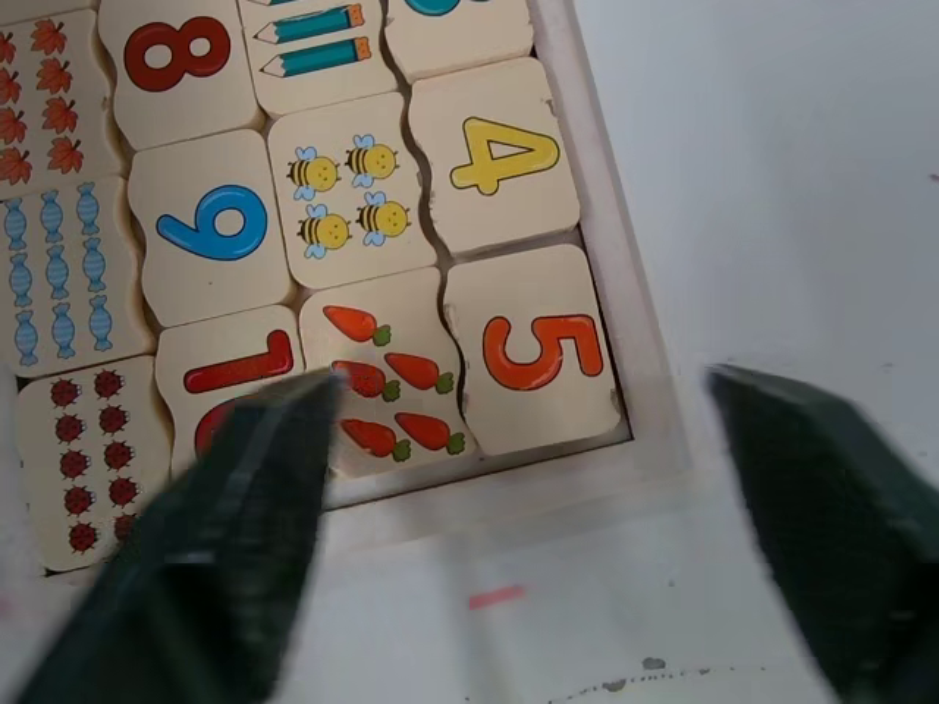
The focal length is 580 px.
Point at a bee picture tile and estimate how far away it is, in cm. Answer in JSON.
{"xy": [346, 179], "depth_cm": 11.0}
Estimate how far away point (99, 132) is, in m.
0.112
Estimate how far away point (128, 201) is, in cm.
11.1
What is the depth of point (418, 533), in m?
0.109
